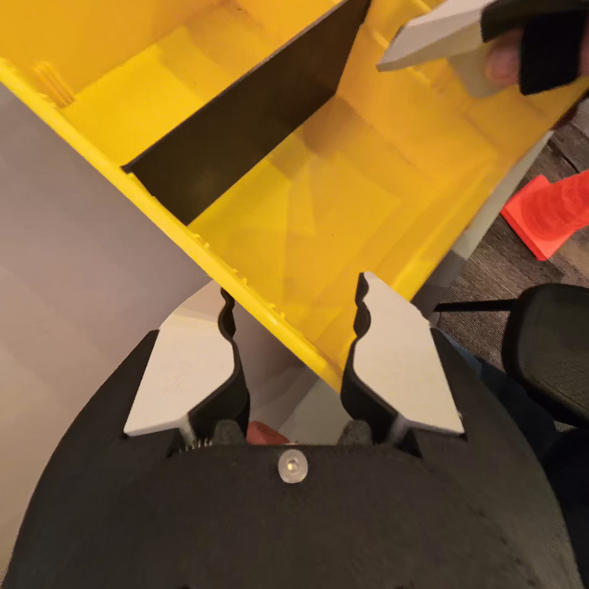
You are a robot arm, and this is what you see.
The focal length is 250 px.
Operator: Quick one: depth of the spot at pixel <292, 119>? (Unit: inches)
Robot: 7.6
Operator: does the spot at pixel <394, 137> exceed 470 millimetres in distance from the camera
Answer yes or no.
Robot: no
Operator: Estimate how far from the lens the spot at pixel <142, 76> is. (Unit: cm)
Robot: 19.8
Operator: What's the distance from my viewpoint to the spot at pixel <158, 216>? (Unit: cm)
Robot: 9.9
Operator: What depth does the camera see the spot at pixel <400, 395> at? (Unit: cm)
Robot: 6.6
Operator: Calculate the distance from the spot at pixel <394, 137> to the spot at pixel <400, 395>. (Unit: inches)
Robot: 9.2
